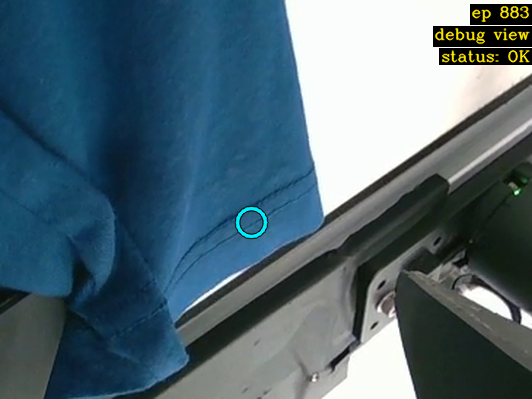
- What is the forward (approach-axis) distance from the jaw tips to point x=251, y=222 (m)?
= 0.024
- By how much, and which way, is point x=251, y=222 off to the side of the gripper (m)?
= right: 0.009
